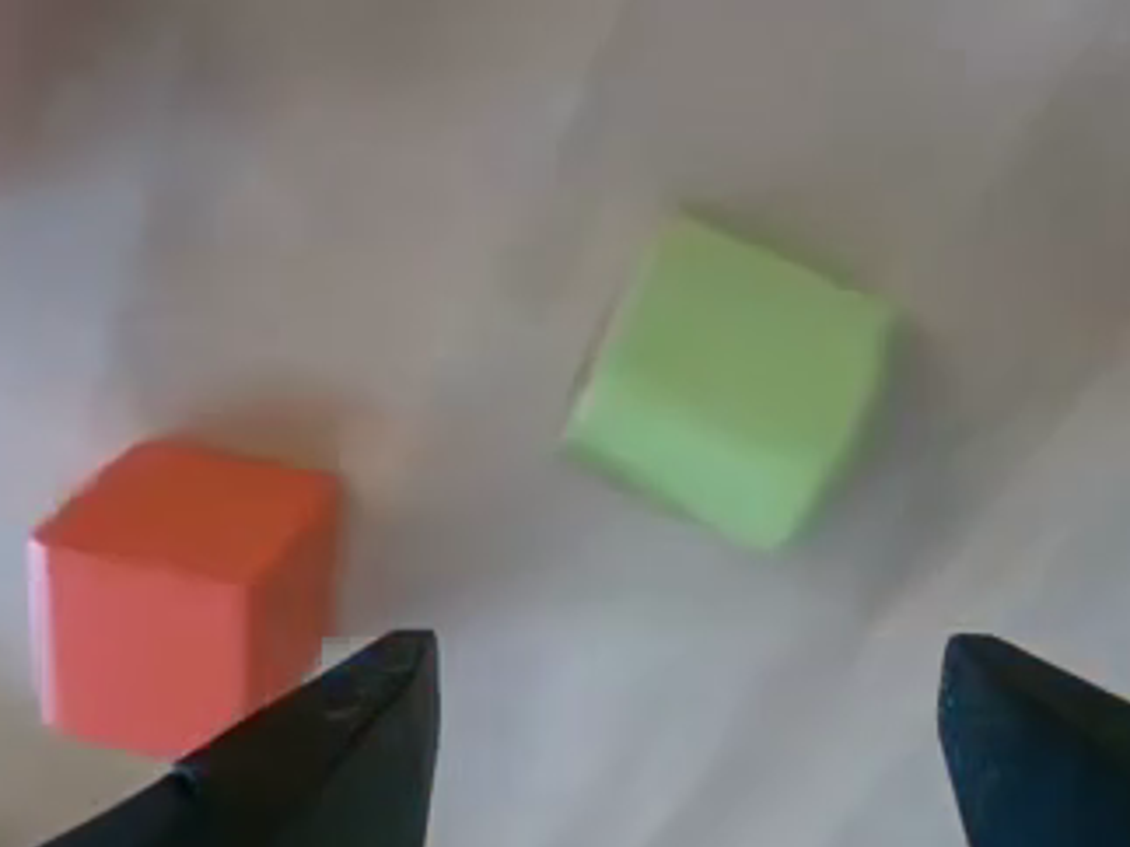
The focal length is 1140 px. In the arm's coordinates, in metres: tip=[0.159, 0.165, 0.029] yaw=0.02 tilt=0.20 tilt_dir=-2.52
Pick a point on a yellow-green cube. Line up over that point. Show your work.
Yellow-green cube: at (732, 379)
Going straight down, the gripper lands at: (735, 545)
Error right in the picture ≈ -0.001 m
Error up in the picture ≈ 0.021 m
Picture right, in the arm's axes = (cos(yaw), sin(yaw)) = (cos(0.02), sin(0.02)) = (1.000, 0.020)
Picture up, in the arm's axes = (-sin(yaw), cos(yaw)) = (-0.020, 1.000)
Move = error right × picture right + error up × picture up = -0.001 × (1.000, 0.020) + 0.021 × (-0.020, 1.000) = (-0.001, 0.021) m
Goal = tip + move = (0.159, 0.165) + (-0.001, 0.021) = (0.158, 0.186) m
Distance to move = √((-0.001)² + 0.021²) = 0.021 m
Already lined up (within 0.02 m)? 0.021 ≥ 0.02, so no
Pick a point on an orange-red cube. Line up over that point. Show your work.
Orange-red cube: at (183, 586)
Going straight down, the gripper lands at: (735, 545)
Error right in the picture ≈ -0.063 m
Error up in the picture ≈ -0.003 m
Picture right, in the arm's axes = (cos(yaw), sin(yaw)) = (cos(0.02), sin(0.02)) = (1.000, 0.020)
Picture up, in the arm's axes = (-sin(yaw), cos(yaw)) = (-0.020, 1.000)
Move = error right × picture right + error up × picture up = -0.063 × (1.000, 0.020) + (-0.003) × (-0.020, 1.000) = (-0.063, -0.004) m
Goal = tip + move = (0.159, 0.165) + (-0.063, -0.004) = (0.096, 0.161) m
Distance to move = √((-0.063)² + (-0.004)²) = 0.063 m
Already lined up (within 0.02 m)? 0.063 ≥ 0.02, so no
